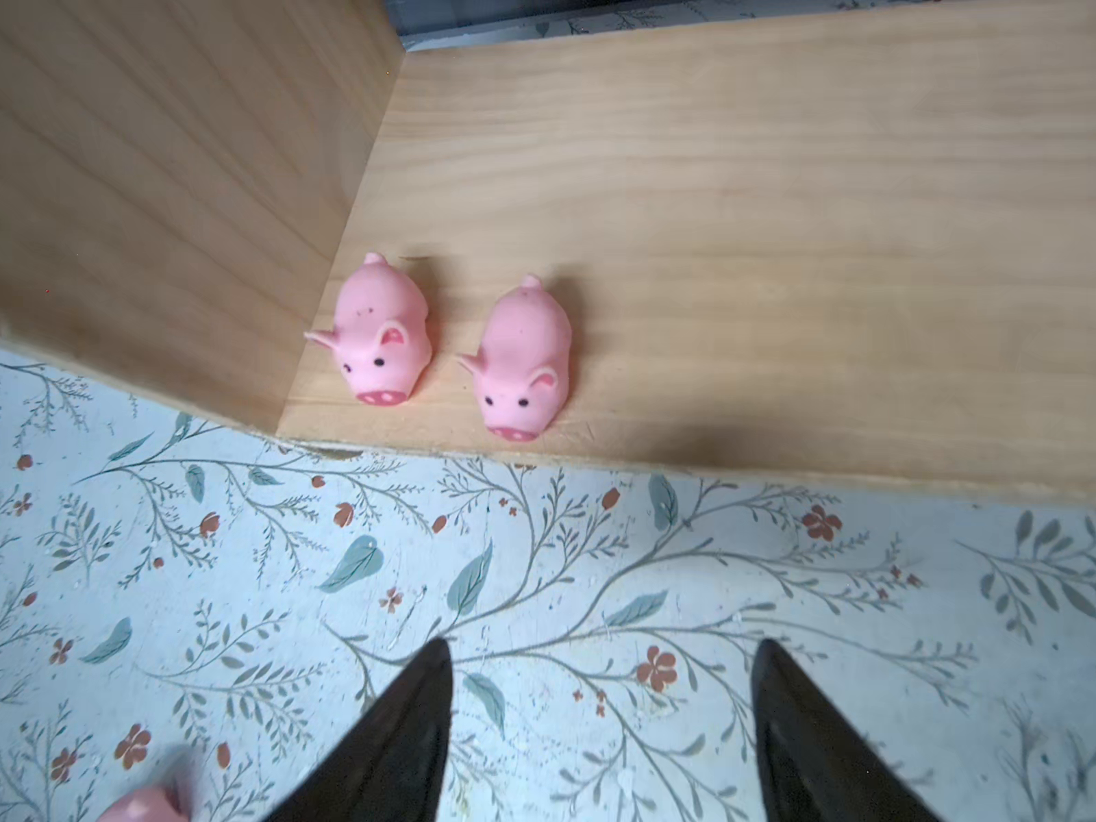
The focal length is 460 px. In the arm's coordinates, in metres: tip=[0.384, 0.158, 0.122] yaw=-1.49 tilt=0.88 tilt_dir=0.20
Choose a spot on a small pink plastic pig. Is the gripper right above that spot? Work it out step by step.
Small pink plastic pig: pixel (377, 340)
Spot straight below the gripper: (638, 635)
Gap right in the picture ≈ -0.076 m
Gap up in the picture ≈ 0.087 m
Picture right, in the arm's axes = (cos(yaw), sin(yaw)) = (cos(-1.49), sin(-1.49)) = (0.081, -0.997)
Picture up, in the arm's axes = (-sin(yaw), cos(yaw)) = (0.997, 0.081)
Move = gap right · picture right + gap up · picture up = -0.076 · (0.081, -0.997) + 0.087 · (0.997, 0.081) = (0.081, 0.083) m
Goal = tip + move = (0.384, 0.158) + (0.081, 0.083) = (0.465, 0.241) m
Length of the move = √(0.081² + 0.083²) = 0.116 m
Lined up (within 0.02 m)? 0.116 ≥ 0.02, so no
